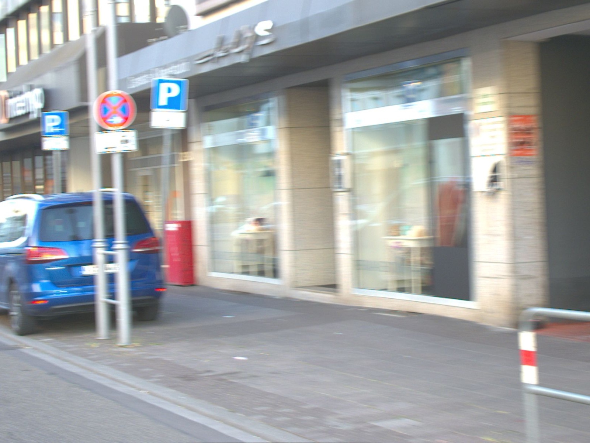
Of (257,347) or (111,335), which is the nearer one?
(257,347)

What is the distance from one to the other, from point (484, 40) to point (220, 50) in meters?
4.34

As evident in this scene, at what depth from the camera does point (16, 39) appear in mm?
35256

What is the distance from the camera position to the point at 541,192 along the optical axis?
13.1 meters

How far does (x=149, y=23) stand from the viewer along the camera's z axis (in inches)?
874

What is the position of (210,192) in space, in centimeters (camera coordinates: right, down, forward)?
(-141, -48, 2117)

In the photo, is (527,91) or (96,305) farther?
(96,305)

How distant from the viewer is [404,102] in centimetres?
1647

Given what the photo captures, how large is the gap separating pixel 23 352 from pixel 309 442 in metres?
6.35

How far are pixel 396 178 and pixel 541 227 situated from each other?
3.55m

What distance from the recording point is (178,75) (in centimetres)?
1680

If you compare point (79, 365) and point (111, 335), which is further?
point (111, 335)

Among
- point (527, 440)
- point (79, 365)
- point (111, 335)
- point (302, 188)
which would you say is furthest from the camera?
point (302, 188)

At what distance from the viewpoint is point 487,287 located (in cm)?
1363

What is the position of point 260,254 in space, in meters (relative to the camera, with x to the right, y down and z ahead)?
(-0.57, 0.56, 21.10)

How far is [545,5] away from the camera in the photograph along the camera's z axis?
40.2 ft

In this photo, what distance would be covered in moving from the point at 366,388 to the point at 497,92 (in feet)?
14.5

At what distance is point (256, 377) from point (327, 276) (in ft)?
23.8

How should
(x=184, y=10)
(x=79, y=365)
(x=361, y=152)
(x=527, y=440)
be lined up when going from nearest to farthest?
(x=527, y=440) → (x=79, y=365) → (x=361, y=152) → (x=184, y=10)

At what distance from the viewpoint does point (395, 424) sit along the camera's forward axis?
8.48 meters

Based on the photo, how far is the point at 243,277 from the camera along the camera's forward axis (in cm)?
2006

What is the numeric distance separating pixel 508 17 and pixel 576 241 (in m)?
2.43

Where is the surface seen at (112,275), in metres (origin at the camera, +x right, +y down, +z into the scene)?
(-2.08, 0.61, 14.40)
